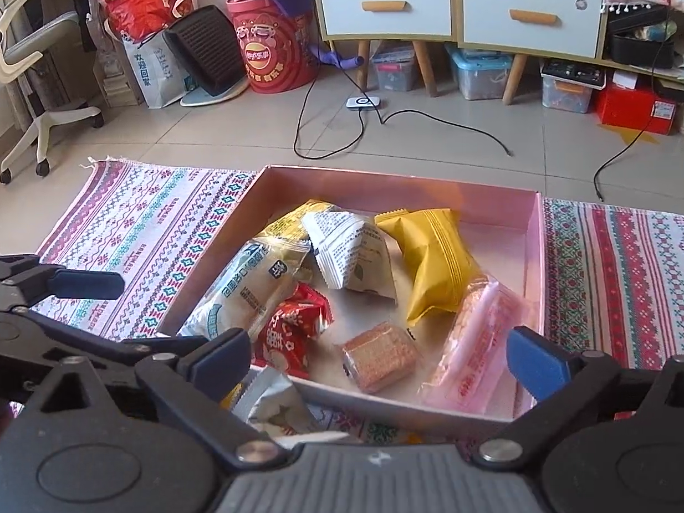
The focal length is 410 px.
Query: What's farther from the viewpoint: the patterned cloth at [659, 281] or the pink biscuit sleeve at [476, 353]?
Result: The patterned cloth
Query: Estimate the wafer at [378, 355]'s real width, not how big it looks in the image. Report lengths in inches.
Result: 1.9 in
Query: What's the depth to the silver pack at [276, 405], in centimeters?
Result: 21.2 cm
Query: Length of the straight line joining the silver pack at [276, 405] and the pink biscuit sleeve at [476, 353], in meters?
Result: 0.118 m
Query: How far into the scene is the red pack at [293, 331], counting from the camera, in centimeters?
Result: 26.1 cm
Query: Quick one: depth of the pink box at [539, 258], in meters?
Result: 0.273 m
